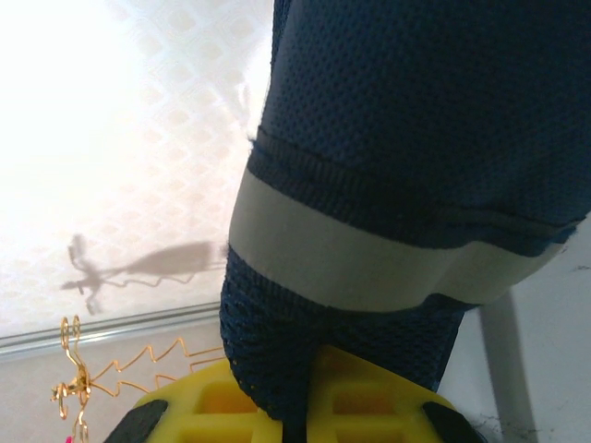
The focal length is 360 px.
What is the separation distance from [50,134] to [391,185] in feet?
1.726

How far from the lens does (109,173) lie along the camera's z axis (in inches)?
20.86

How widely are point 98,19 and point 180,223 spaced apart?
361mm

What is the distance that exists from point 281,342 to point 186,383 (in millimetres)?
24

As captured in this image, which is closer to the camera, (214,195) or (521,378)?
(521,378)

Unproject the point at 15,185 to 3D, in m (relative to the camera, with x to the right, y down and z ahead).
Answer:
(-0.379, -0.054, 0.487)

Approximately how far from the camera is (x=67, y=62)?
397mm

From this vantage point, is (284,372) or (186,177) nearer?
(284,372)

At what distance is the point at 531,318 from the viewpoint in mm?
195

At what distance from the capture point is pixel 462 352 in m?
0.240

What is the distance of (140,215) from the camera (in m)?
0.617

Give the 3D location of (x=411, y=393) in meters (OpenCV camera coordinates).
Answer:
(0.021, 0.031, 0.066)

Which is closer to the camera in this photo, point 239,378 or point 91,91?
point 239,378

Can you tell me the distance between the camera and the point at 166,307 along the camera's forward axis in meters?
0.885

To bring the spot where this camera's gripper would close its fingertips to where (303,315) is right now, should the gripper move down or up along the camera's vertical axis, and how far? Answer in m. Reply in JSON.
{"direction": "up", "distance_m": 0.022}

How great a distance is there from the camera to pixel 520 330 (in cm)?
20.1

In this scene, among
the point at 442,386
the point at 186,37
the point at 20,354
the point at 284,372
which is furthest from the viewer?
the point at 20,354

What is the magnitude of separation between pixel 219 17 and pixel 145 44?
91 mm

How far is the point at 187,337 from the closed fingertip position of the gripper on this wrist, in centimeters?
87.7

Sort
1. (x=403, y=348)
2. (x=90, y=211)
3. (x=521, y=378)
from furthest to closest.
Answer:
(x=90, y=211), (x=521, y=378), (x=403, y=348)

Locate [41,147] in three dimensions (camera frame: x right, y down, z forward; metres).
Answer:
(-0.325, -0.099, 0.460)

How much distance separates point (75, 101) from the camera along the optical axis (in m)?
0.433

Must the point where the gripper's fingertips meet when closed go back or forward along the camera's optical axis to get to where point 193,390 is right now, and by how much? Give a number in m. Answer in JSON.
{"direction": "back", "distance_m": 0.026}

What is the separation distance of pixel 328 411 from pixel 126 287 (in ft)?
2.616

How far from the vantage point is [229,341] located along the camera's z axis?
64 mm

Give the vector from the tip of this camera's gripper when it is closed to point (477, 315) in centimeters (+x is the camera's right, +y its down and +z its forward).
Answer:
(11.4, 2.1, 13.3)

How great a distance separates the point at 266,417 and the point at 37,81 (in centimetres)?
48.3
